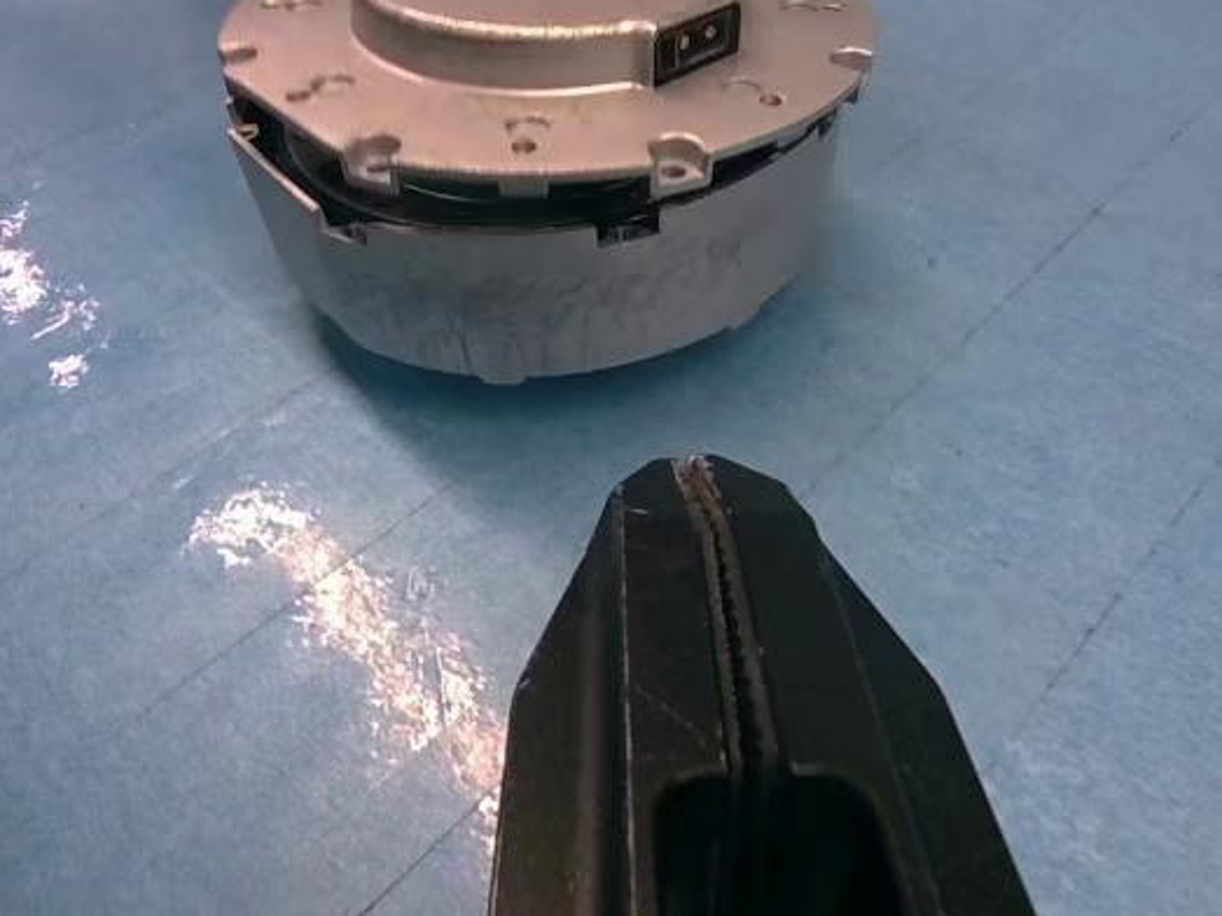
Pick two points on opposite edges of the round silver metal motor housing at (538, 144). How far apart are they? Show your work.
Real size ≈ 9.2 cm
Endpoints: (231, 112), (833, 175)
Size in pixels = √((833 − 231)² + (175 − 112)²) = 605 px
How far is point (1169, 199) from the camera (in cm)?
17.1
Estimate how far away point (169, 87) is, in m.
0.227
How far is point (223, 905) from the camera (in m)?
0.102
